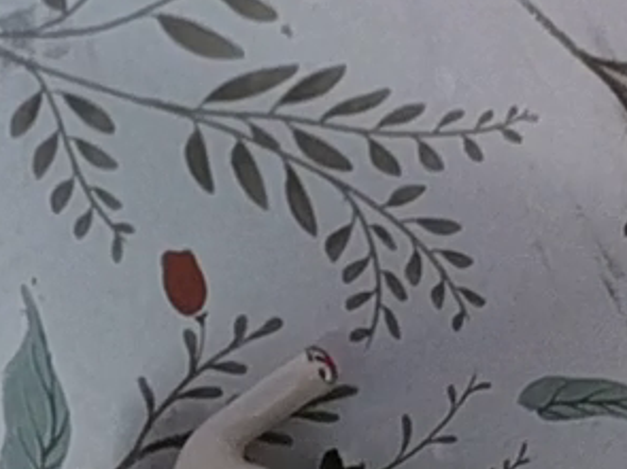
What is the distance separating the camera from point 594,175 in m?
0.099

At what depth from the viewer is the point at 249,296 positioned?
0.334 feet

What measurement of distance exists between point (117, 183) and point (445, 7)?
2.09 inches

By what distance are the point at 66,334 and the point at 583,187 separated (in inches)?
3.06

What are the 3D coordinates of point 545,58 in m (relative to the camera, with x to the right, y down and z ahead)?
(0.033, -0.024, 0.098)

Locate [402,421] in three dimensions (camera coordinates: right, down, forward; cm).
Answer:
(1.3, 2.7, 10.2)

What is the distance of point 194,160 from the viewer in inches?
3.97

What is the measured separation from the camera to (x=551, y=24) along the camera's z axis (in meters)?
0.098

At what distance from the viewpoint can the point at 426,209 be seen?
100 mm

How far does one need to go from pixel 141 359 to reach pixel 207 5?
5.2cm

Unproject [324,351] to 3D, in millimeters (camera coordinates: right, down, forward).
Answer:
(2, 16, 102)

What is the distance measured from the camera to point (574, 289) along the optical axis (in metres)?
0.100

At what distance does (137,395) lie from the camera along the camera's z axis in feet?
0.340

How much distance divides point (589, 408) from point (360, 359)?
0.116 feet

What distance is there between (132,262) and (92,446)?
30 millimetres

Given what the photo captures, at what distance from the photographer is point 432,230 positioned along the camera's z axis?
10.0 centimetres

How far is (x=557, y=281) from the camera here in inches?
3.94

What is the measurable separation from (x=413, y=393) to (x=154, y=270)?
41 mm
